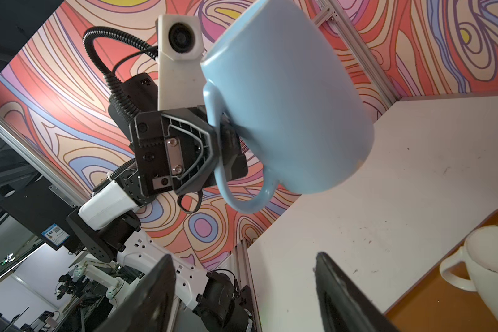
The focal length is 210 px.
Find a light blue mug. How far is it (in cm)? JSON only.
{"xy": [281, 86], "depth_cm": 10.6}
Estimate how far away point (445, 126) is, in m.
0.490
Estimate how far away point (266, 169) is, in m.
0.142
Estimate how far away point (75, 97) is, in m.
0.664
